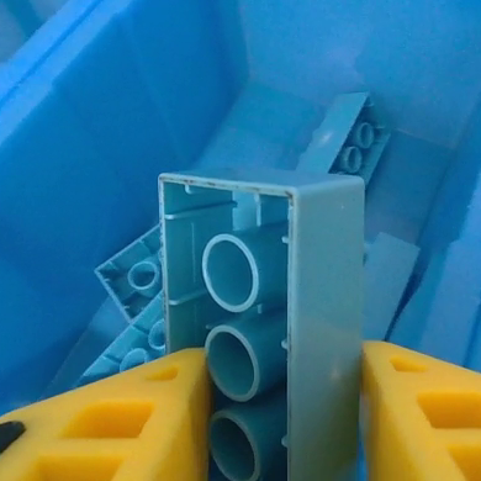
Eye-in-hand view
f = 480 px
- end-effector offset to the light blue lego @ <265, 292> (m): 0.00 left, then 0.02 up, then 0.01 back
